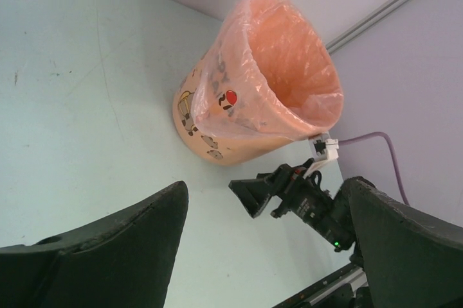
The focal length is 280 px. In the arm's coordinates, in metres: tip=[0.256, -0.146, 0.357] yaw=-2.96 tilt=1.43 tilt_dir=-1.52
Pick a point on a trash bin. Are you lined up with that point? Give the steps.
Trash bin: at (258, 99)
Where the gripper would land if it went straight down: (98, 257)
Gap right in the picture ~ 0.084 m
Gap up in the picture ~ 0.177 m
Picture right, in the arm's axes = (cos(yaw), sin(yaw)) = (cos(-2.96), sin(-2.96)) = (-0.984, -0.181)
Picture up, in the arm's axes = (-sin(yaw), cos(yaw)) = (0.181, -0.984)
Move = gap right * picture right + gap up * picture up = 0.084 * (-0.984, -0.181) + 0.177 * (0.181, -0.984) = (-0.051, -0.189) m
New position = tip + move = (0.256, -0.146) + (-0.051, -0.189) = (0.205, -0.335) m
Length of the move = sqrt((-0.051)**2 + (-0.189)**2) = 0.196 m
Lined up (within 0.02 m)? 0.196 >= 0.02, so no
